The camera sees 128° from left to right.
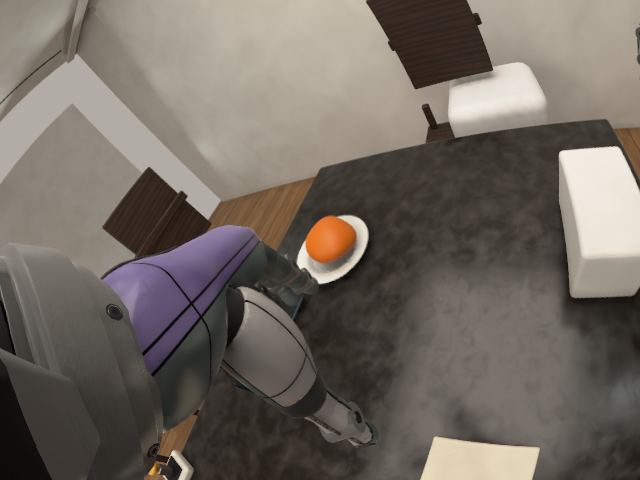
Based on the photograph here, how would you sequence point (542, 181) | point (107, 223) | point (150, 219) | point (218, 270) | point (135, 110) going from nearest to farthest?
point (218, 270), point (542, 181), point (107, 223), point (150, 219), point (135, 110)

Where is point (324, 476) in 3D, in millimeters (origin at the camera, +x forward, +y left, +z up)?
(379, -8, -412)

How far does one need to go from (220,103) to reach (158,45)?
86.7 cm

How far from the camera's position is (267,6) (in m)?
1.421

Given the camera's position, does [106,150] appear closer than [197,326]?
No

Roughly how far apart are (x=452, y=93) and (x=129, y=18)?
277.7 centimetres

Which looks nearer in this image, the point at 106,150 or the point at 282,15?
the point at 282,15

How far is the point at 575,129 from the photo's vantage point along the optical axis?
1.570ft

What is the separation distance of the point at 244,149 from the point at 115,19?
2024 millimetres

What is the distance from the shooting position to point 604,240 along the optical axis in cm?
23.9

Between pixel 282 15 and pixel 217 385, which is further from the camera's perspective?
pixel 282 15

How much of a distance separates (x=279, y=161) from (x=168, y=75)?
1.456m

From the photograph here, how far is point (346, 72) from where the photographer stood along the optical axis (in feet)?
5.600

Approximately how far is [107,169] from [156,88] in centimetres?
242.9

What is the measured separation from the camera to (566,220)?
357 millimetres

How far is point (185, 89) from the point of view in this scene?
2.291m

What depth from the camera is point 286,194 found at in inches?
113.09

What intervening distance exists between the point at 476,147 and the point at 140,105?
11.580 feet

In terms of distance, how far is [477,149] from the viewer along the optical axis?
649 mm

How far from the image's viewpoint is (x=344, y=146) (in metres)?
2.298

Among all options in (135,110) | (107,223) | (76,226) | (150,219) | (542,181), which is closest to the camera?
(542,181)

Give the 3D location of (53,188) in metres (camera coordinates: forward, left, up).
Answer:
(3.095, 4.236, 0.819)

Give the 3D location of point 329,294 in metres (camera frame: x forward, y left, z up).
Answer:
(0.649, -0.022, -0.125)
